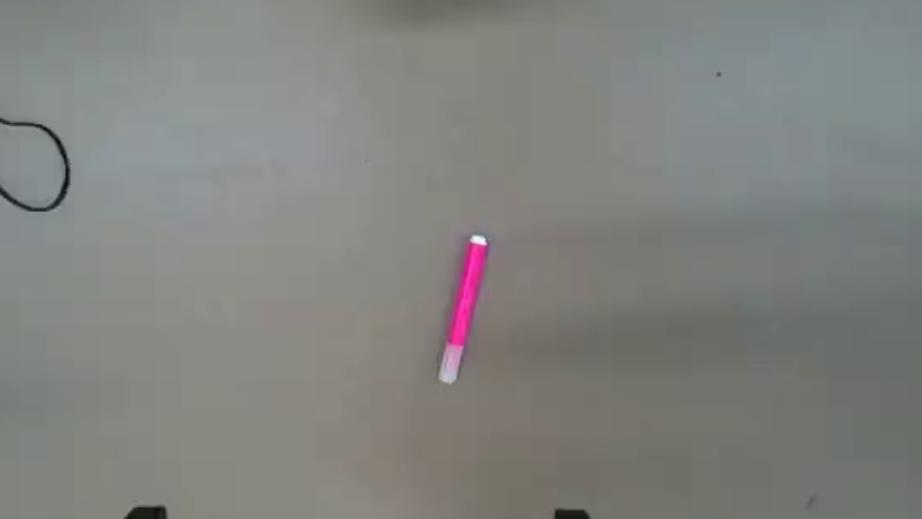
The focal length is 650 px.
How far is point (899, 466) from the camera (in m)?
0.588
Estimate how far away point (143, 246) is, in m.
0.578
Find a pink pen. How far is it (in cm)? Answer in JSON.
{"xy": [461, 308], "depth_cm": 56.4}
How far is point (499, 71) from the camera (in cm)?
53.9
